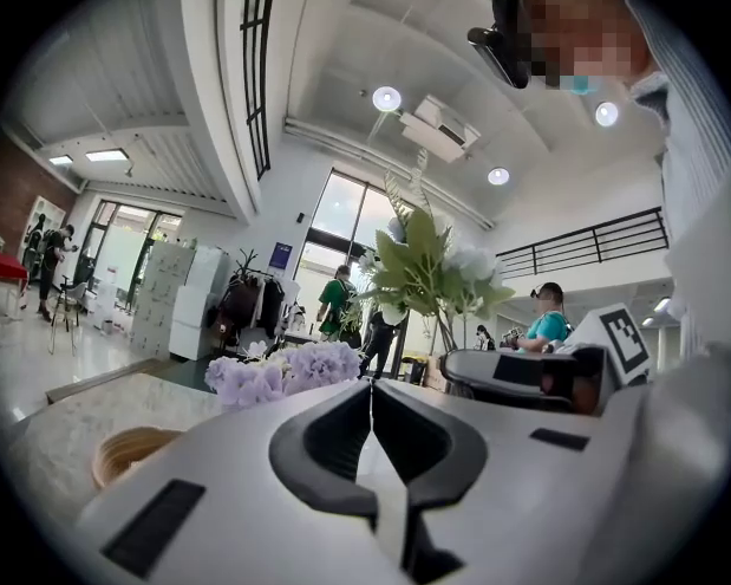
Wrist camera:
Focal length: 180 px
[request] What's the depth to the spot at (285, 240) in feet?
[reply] Approx. 9.9 feet
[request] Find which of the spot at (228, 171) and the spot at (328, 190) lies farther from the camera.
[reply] The spot at (328, 190)
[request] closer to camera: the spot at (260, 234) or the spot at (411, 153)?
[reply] The spot at (260, 234)
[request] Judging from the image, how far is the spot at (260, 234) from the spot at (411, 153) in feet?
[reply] Approx. 13.7 feet
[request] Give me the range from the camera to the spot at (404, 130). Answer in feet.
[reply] Approx. 10.0 feet
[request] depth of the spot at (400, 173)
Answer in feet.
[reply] Approx. 12.5 feet
